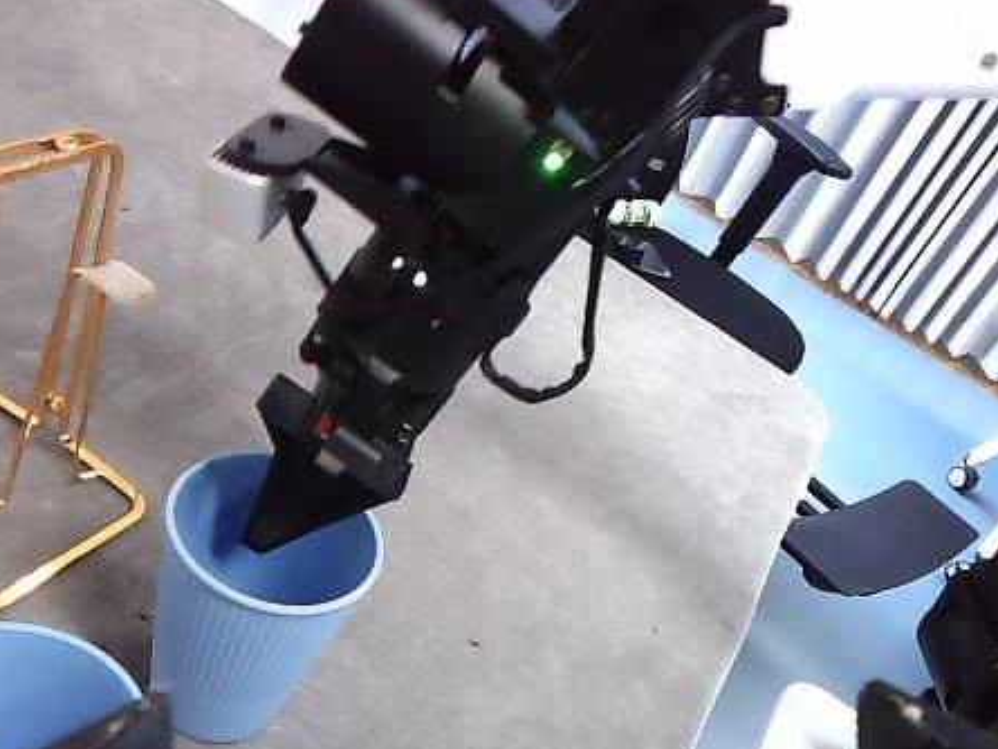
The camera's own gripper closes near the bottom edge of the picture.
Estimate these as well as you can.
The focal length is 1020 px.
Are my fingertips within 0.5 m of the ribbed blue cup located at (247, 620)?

yes

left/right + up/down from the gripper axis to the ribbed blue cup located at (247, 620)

left 0.099 m, down 0.095 m

